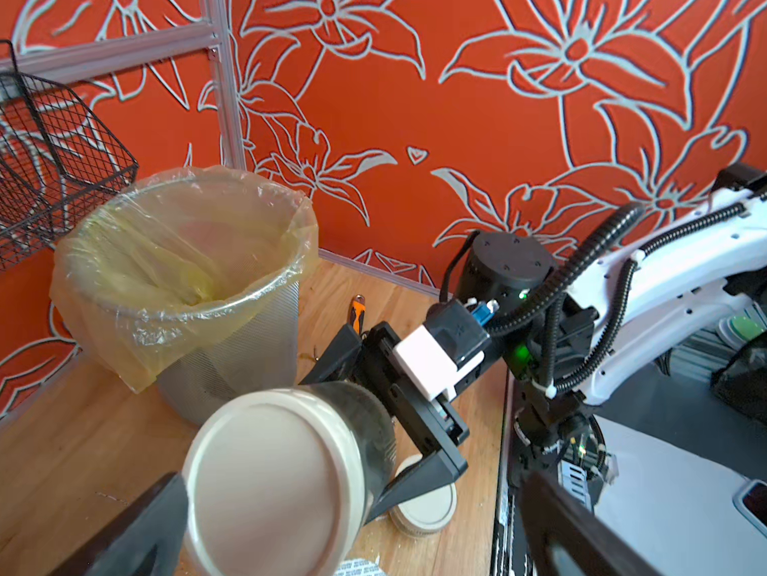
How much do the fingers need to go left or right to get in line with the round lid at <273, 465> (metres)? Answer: 0.028 m to the left
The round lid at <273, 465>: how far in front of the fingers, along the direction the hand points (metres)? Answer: about 0.020 m
